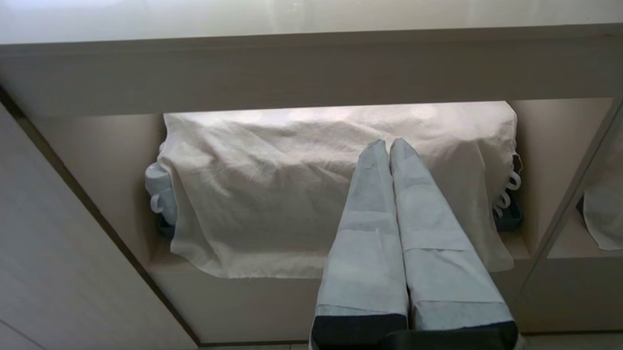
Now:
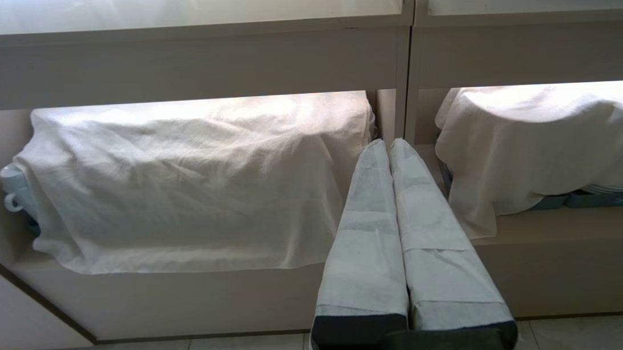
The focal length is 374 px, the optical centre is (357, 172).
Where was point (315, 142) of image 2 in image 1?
[471, 148]
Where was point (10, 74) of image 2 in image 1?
[240, 76]
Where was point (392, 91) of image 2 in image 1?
[599, 100]
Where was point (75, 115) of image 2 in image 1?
[213, 115]
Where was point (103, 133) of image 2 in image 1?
[243, 134]
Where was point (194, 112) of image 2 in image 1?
[334, 114]
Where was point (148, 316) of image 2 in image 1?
[261, 320]
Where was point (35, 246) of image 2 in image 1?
[171, 248]
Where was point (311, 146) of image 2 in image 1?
[467, 152]
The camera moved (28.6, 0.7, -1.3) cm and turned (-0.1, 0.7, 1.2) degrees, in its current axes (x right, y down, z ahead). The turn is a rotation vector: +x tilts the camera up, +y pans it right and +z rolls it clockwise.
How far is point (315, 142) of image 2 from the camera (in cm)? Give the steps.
Match in image 1: (471, 148)
Lens distortion: small
Without the rotation = (471, 148) rotated by (0.1, -0.7, -1.2) degrees = (466, 145)
Shift in x = 466 - 315 = 151 px
Pixels from centre = 466 - 357 = 109 px
Depth = (focal length * move right - pixels from centre * move ahead) / shift = (374 * 28.6 - 109 * (-1.3)) / 151 = (10696.4 - (-141.7)) / 151 = 10838.1 / 151 = 71.8 cm
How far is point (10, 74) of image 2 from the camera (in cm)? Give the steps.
Match in image 1: (240, 76)
Lens distortion: small
Without the rotation = (240, 76) rotated by (0.1, -0.7, -1.2) degrees = (233, 77)
Shift in x = 233 - 10 = 223 px
Pixels from centre = 233 - 357 = -124 px
Depth = (focal length * move right - pixels from centre * move ahead) / shift = (374 * 28.6 - (-124) * (-1.3)) / 223 = (10696.4 - 161.2) / 223 = 10535.2 / 223 = 47.2 cm
